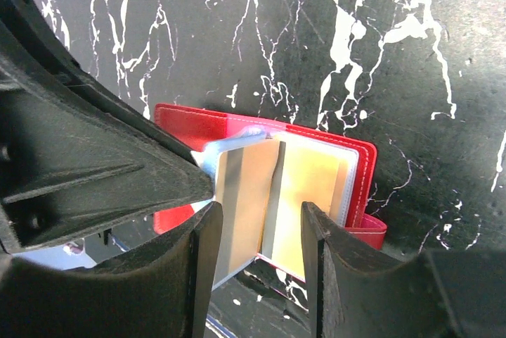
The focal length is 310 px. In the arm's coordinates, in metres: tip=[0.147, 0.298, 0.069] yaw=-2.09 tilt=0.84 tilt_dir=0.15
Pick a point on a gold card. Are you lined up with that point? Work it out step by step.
Gold card: at (248, 189)
Going straight down, the gripper lands at: (302, 186)
Error right in the picture ≈ -0.021 m
Error up in the picture ≈ 0.002 m
Picture right, in the arm's axes = (cos(yaw), sin(yaw)) = (cos(-2.09), sin(-2.09)) = (-0.496, -0.868)
Picture up, in the arm's axes = (-sin(yaw), cos(yaw)) = (0.868, -0.496)
Move = error right × picture right + error up × picture up = -0.021 × (-0.496, -0.868) + 0.002 × (0.868, -0.496) = (0.012, 0.017) m
New position = tip + move = (0.147, 0.298) + (0.012, 0.017) = (0.159, 0.315) m
Length of the move = √(0.012² + 0.017²) = 0.021 m
Lined up (within 0.02 m)? 0.021 ≥ 0.02, so no
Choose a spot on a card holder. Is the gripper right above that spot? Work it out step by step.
Card holder: at (188, 120)
Going straight down, the gripper lands at: (302, 186)
Error right in the picture ≈ -0.081 m
Error up in the picture ≈ 0.038 m
Picture right, in the arm's axes = (cos(yaw), sin(yaw)) = (cos(-2.09), sin(-2.09)) = (-0.496, -0.868)
Picture up, in the arm's axes = (-sin(yaw), cos(yaw)) = (0.868, -0.496)
Move = error right × picture right + error up × picture up = -0.081 × (-0.496, -0.868) + 0.038 × (0.868, -0.496) = (0.073, 0.051) m
New position = tip + move = (0.147, 0.298) + (0.073, 0.051) = (0.220, 0.349) m
Length of the move = √(0.073² + 0.051²) = 0.089 m
Lined up (within 0.02 m)? 0.089 ≥ 0.02, so no
